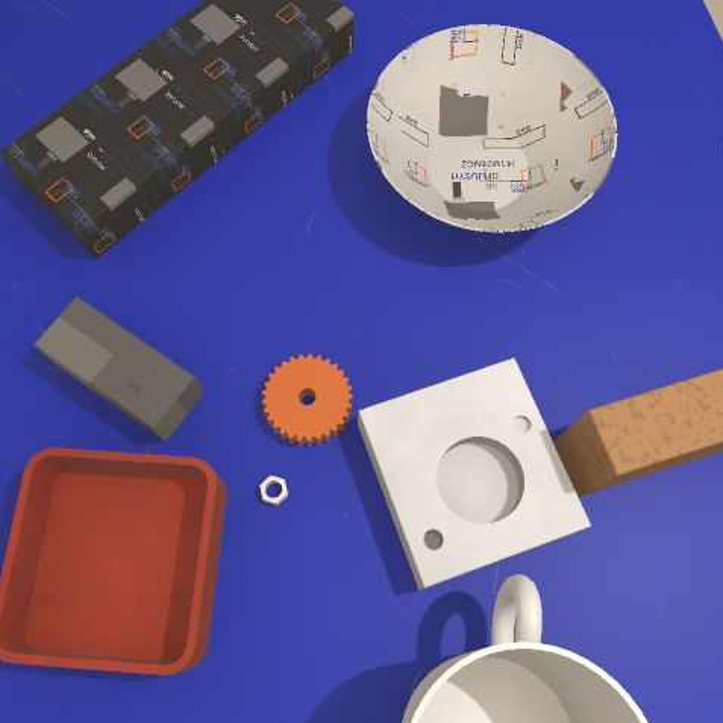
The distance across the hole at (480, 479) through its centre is 43 mm.
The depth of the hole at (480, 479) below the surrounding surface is 13 mm.
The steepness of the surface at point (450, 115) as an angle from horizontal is 43°.
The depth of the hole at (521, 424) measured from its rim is 3 mm.
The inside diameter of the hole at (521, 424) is 9 mm.
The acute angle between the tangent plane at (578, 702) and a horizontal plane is 86°.
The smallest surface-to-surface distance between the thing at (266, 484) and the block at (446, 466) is 46 mm.
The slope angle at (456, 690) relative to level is 0°.
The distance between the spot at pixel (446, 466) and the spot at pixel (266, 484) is 92 mm.
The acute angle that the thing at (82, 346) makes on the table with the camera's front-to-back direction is 60°.
